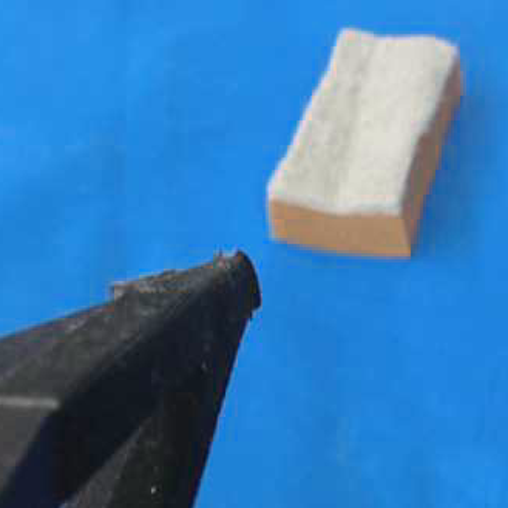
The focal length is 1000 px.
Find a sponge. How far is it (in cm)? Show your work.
Pixel: (346, 189)
Opposite edges: (301, 121), (438, 164)
Apparent span = sqrt((438 - 301)^2 + (164 - 121)^2) = 144 px
Actual span ≈ 6.1 cm
Distance from the camera = focal length * actual span / apparent span = 1000 * 6.1 / 144 = 42.4 cm
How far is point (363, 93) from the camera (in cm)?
43.8
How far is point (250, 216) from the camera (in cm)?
42.9
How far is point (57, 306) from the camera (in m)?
0.406
